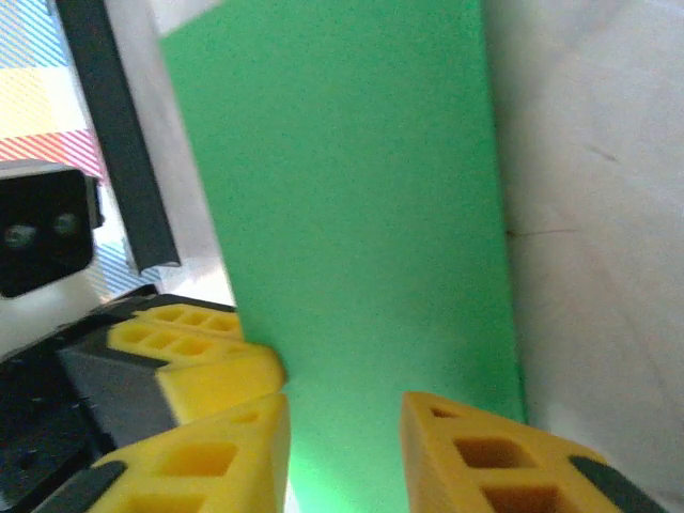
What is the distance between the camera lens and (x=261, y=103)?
0.355 feet

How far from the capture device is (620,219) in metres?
0.068

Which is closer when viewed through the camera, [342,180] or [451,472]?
[451,472]

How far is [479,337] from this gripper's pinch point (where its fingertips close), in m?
0.035

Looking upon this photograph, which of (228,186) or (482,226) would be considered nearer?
(482,226)

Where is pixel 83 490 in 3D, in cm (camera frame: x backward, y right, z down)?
(-5.8, -3.5, 3.2)

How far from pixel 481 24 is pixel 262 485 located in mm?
89

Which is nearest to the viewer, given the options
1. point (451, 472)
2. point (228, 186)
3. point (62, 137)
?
point (451, 472)

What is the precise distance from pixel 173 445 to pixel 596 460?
0.219ft

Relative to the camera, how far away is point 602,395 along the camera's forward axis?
7.9cm

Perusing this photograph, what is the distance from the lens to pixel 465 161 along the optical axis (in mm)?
84

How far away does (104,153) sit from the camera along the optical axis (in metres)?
0.413

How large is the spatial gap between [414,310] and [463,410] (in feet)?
0.098

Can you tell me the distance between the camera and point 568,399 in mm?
85

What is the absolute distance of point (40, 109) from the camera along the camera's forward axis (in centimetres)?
59.0

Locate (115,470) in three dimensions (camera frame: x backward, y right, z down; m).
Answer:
(-0.062, -0.033, 0.032)

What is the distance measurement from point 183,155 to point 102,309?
0.165 metres

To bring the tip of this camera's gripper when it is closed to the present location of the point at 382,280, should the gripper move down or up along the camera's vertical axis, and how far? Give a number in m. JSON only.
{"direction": "up", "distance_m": 0.029}

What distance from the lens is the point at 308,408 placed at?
14.5cm

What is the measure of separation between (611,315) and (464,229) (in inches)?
1.22

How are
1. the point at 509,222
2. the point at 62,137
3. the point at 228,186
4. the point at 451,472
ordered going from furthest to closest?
1. the point at 62,137
2. the point at 228,186
3. the point at 509,222
4. the point at 451,472

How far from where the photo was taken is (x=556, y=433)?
90 mm

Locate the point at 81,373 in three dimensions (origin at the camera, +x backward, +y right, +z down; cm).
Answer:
(-14.3, -8.7, 4.0)

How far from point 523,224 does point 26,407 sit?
0.530 feet

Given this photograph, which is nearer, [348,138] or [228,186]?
[348,138]

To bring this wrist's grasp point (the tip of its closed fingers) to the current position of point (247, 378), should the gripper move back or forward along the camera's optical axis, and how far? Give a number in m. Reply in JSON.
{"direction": "forward", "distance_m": 0.045}

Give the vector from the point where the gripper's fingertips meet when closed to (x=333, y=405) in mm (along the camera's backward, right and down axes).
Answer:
(-44, -3, 13)
